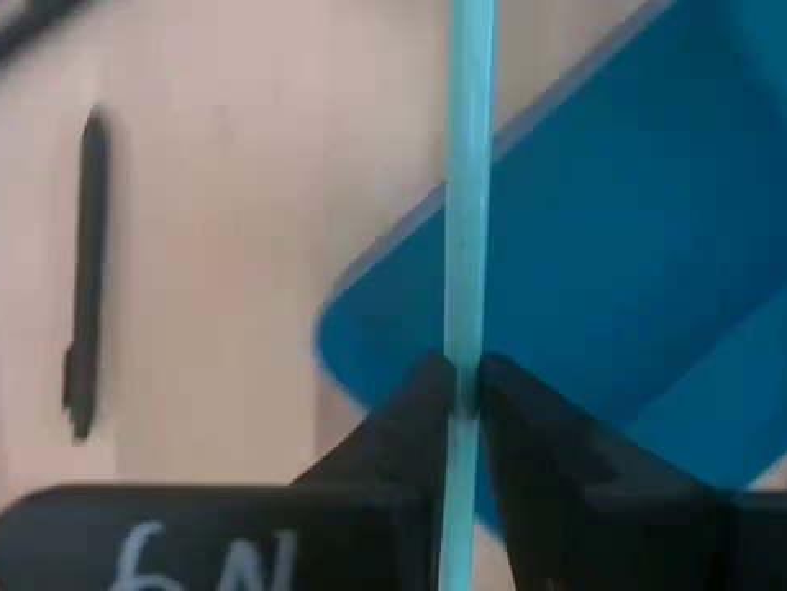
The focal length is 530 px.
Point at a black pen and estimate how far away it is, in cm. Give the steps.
Location: (82, 353)
Edges: (77, 440), (95, 111)
Size in pixels = √((95 − 77)² + (440 − 111)²) = 329 px
Physical size ≈ 15.0 cm
Depth = focal length × physical size / size in pixels = 530 × 15.0 / 329 = 24.2 cm
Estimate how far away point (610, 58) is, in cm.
25.0
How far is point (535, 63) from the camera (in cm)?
24.7
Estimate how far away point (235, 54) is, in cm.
22.5
